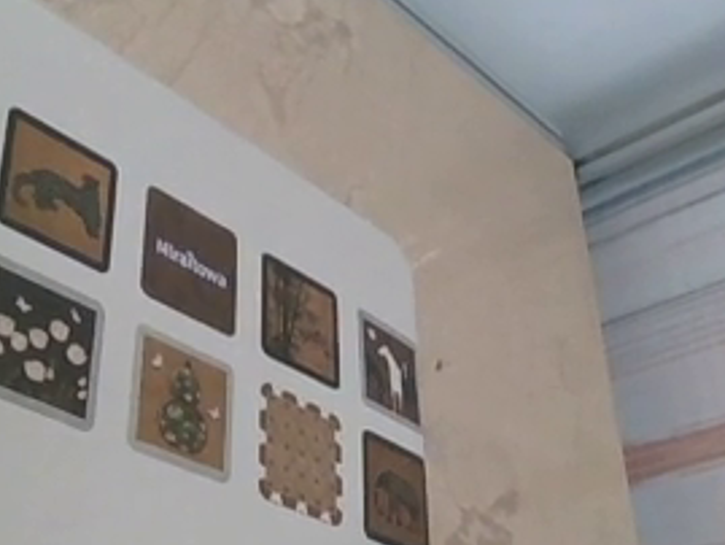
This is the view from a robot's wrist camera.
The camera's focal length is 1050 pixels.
pixel (192, 66) camera range = 51.7 centimeters
pixel (448, 330) depth estimate = 62.2 centimeters
true distance pixel (448, 330) to pixel (351, 76) = 15.9 centimeters
deeper object, pixel (351, 76) vs pixel (702, 31) = pixel (702, 31)
real distance pixel (702, 31) to pixel (192, 66) = 52.4 centimeters
pixel (572, 168) z distance from camera = 93.3 centimeters
pixel (629, 532) depth from viewpoint = 71.6 centimeters
